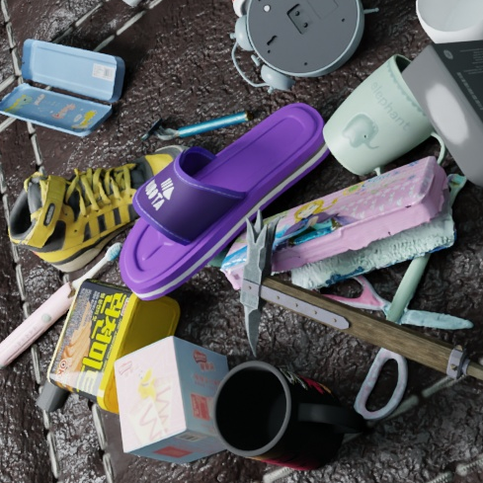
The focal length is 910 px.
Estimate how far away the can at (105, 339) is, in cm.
98.5
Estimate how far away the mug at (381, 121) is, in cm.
87.6
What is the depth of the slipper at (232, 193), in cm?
93.3
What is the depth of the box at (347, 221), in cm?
87.0
